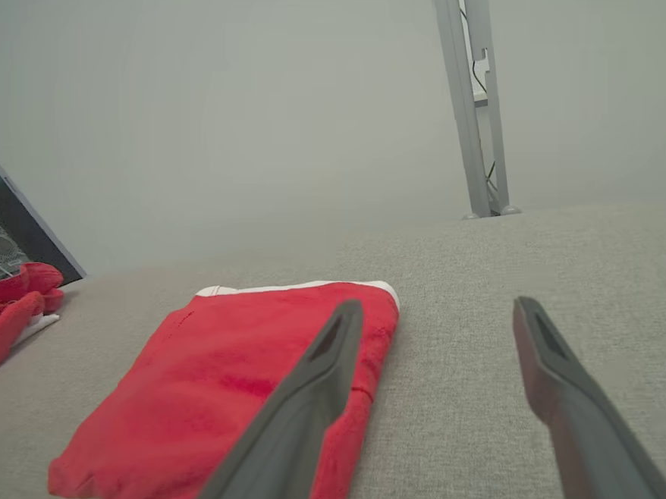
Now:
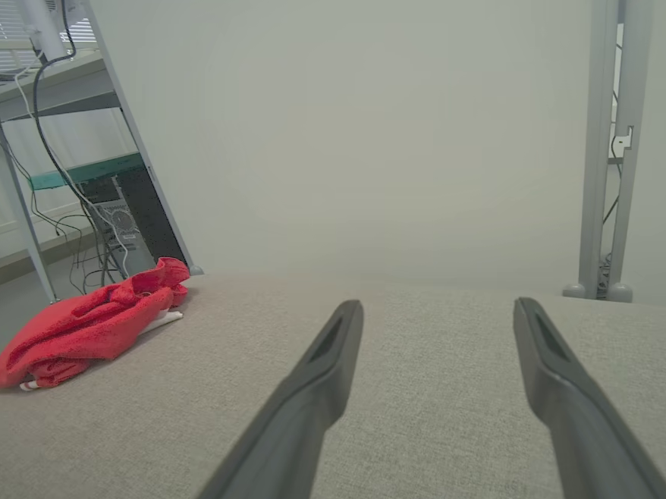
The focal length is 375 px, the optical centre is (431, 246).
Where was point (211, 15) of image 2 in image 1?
out of view
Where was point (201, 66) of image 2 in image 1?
[33, 55]
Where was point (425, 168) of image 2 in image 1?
[303, 125]
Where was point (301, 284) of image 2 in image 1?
[185, 262]
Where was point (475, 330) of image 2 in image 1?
[347, 263]
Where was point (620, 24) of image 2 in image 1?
out of view
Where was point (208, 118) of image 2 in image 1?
[57, 112]
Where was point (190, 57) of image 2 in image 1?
[18, 47]
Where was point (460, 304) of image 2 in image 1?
[338, 245]
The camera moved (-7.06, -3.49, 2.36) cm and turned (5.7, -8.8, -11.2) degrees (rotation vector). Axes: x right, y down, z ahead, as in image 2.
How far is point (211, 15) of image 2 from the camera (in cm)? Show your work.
In image 1: out of view, so can't triangulate
Depth by eye ≈ 67.1 cm
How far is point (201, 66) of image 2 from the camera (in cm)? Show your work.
In image 1: (33, 55)
Lens distortion: too large to triangulate
Depth by eye ≈ 72.1 cm
